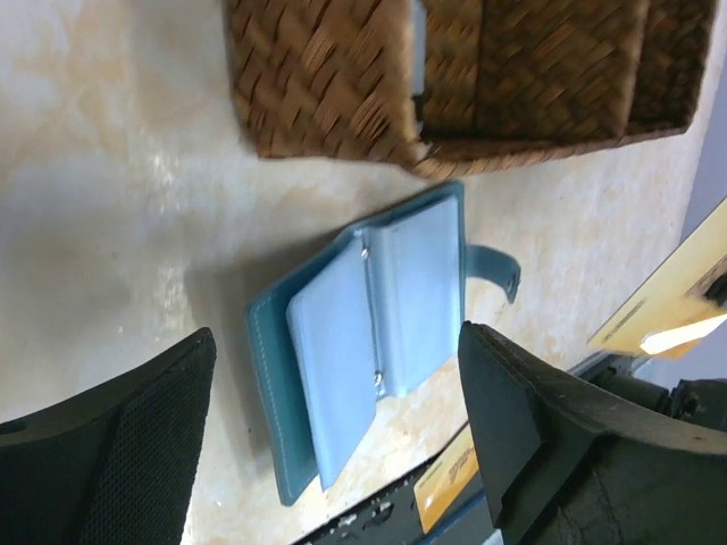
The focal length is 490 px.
How much depth separates point (5, 319) from point (510, 278)? -> 14.0 cm
How much depth separates point (512, 376) from point (224, 214)? -> 6.8 cm
How much depth separates point (274, 430) from point (629, 153)? -> 28.0 cm
What's the distance to point (309, 177) from the camera position? -> 20.3 cm
How far off is point (5, 319) from point (629, 153)? -> 50.4 cm
